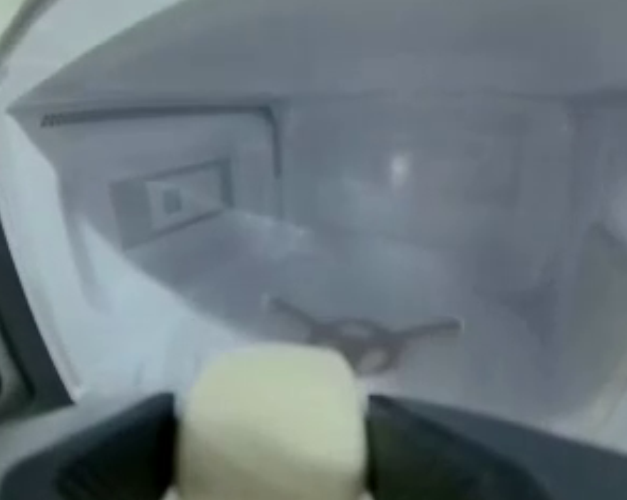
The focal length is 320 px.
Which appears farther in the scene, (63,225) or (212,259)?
(212,259)

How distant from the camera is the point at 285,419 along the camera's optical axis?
0.274 ft

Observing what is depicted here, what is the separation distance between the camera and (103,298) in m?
0.19

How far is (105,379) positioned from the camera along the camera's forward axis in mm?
184

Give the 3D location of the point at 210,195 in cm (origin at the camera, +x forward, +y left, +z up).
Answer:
(28.3, 9.4, 5.1)

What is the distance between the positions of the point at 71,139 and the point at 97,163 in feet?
0.08

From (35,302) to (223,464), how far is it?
0.15 m

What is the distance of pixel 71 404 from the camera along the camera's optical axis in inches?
6.89

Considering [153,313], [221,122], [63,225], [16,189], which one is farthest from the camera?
[221,122]

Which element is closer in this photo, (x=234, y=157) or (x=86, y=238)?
(x=86, y=238)

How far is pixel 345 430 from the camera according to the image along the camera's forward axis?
0.09 metres

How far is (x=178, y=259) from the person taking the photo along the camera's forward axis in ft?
0.84

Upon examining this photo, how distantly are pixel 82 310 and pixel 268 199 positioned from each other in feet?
0.72

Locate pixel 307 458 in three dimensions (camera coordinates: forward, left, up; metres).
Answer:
(0.080, 0.000, -0.057)

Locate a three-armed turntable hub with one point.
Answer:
(364, 330)

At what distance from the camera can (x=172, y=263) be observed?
25.0 centimetres

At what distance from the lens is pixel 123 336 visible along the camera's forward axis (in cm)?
20.1

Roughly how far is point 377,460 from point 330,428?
0.02 m
